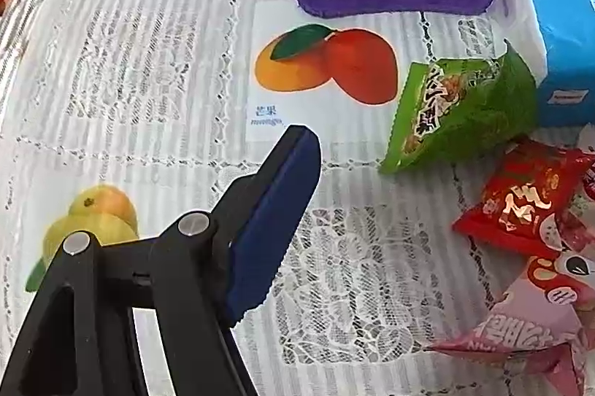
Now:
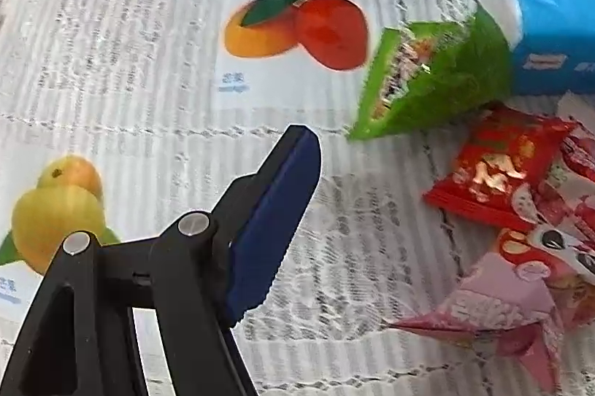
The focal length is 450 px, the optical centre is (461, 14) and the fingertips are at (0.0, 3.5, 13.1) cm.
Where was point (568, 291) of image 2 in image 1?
[591, 313]
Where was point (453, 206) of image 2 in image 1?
[482, 235]
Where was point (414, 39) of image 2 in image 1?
[443, 75]
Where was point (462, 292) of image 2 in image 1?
[495, 316]
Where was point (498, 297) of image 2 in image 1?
[531, 321]
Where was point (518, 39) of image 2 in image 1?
[544, 75]
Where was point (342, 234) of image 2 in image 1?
[376, 262]
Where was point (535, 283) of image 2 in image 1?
[564, 307]
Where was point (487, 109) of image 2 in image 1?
[514, 142]
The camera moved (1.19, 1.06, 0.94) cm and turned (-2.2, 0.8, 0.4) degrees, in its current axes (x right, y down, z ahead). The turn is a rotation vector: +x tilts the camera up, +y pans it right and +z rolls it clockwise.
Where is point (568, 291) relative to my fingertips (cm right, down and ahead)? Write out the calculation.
Match in image 1: (591, 313)
Lens distortion: too large to triangulate
Depth by eye ≈ 14.4 cm
Right of the camera ≈ 4.1 cm
Down from the camera ≈ 10.5 cm
Offset = (right, down, depth) - fingertips = (4.1, 10.5, 14.4) - (0.0, 3.5, 13.1) = (4.1, 7.0, 1.3) cm
Between the fingers? no
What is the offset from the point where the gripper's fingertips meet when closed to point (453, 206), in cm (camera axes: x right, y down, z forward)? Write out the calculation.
Match in image 1: (482, 235)
Lens distortion: too large to triangulate
Depth by eye ≈ 19.3 cm
Right of the camera ≈ -0.4 cm
Down from the camera ≈ 8.8 cm
Offset = (right, down, depth) - fingertips = (-0.4, 8.8, 19.3) - (0.0, 3.5, 13.1) = (-0.4, 5.3, 6.2) cm
Between the fingers? no
